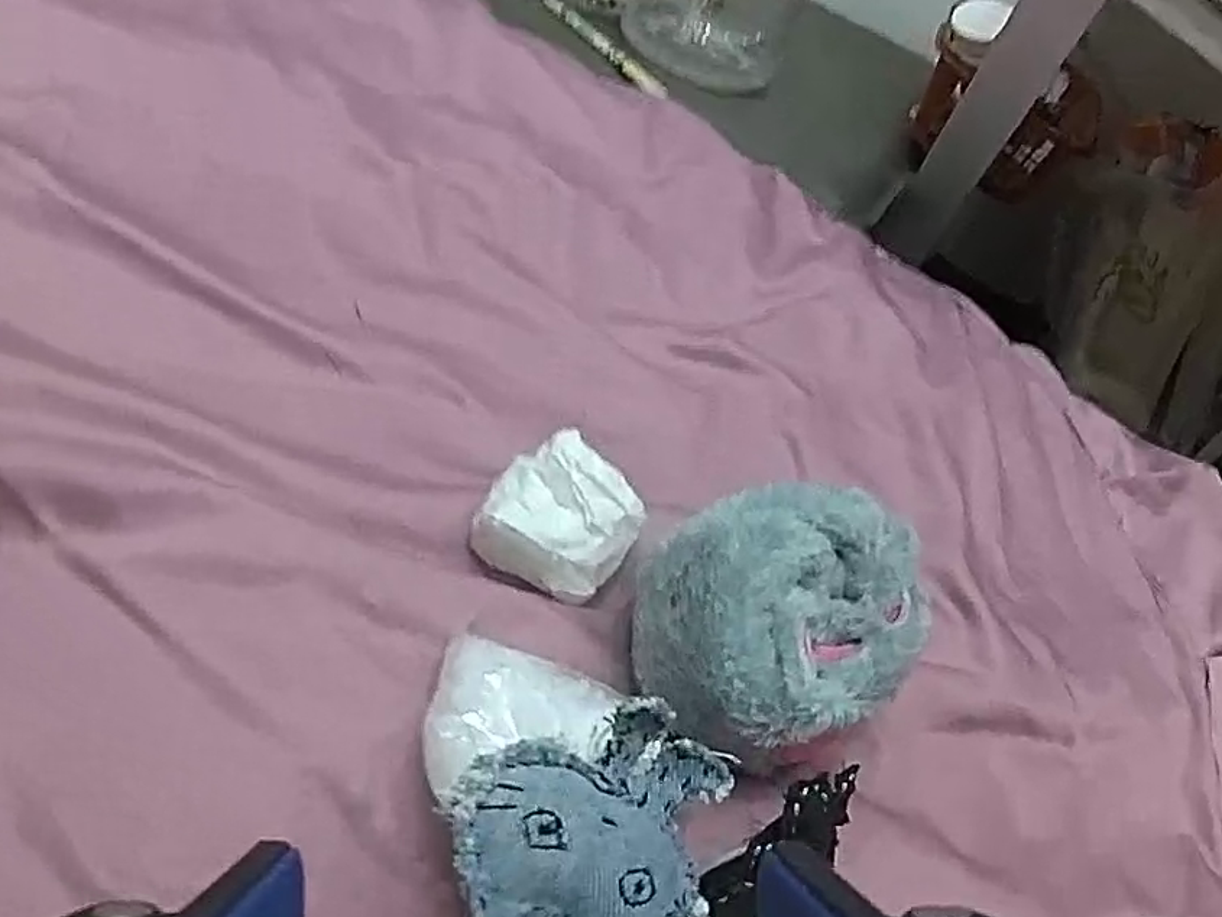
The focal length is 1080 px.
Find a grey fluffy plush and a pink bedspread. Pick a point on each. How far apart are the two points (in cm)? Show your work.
Grey fluffy plush: at (783, 603), depth ≈ 28.4 cm
Pink bedspread: at (276, 245), depth ≈ 39.7 cm
Difference across the image ≈ 21.9 cm
Depth difference = 39.7 - 28.4 = 11.3 cm
Distance = √(difference across the image² + depth difference²) = √(21.9² + 11.3²) = 24.6 cm
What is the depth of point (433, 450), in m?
0.360
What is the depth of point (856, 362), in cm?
45.4
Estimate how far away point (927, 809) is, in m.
0.339
